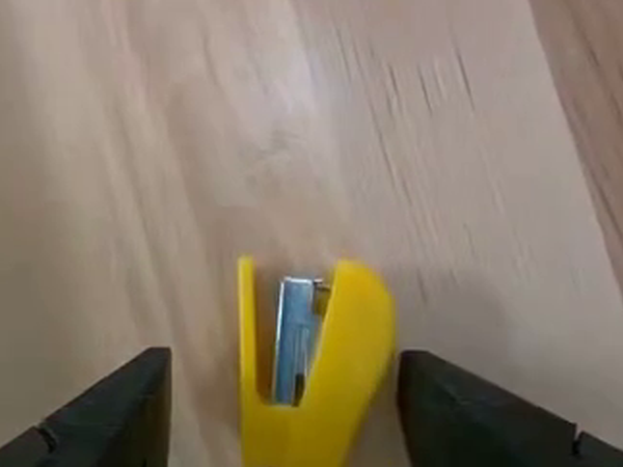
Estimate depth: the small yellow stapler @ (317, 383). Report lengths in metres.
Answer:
About 0.099 metres.
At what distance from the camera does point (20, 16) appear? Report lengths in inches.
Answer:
About 4.9 inches.
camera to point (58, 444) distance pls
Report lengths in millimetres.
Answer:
About 66 millimetres.
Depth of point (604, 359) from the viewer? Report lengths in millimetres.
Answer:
About 121 millimetres.
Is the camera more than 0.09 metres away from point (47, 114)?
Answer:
Yep.
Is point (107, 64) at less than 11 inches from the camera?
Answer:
Yep.
